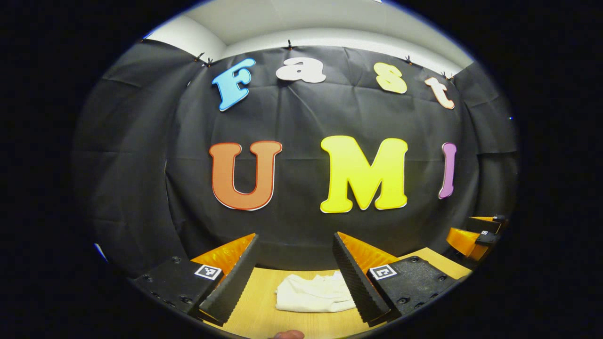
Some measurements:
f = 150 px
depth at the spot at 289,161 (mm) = 524
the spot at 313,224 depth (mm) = 503
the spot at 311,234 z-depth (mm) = 503
